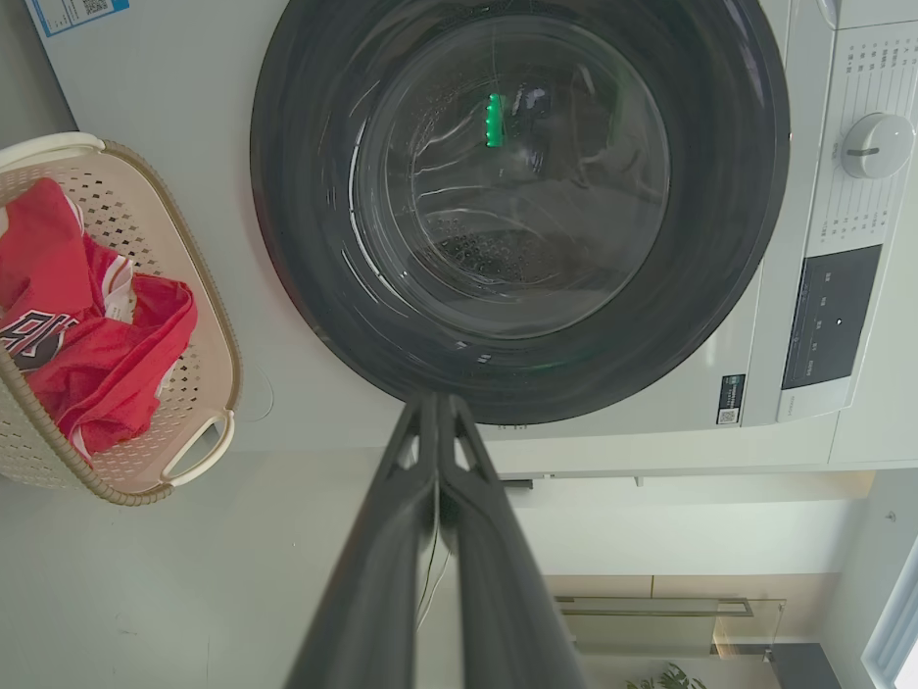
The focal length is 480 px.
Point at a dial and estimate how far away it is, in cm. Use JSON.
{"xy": [876, 145], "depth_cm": 42.2}
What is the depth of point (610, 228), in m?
0.496
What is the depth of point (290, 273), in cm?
49.2
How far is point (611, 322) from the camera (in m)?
0.505
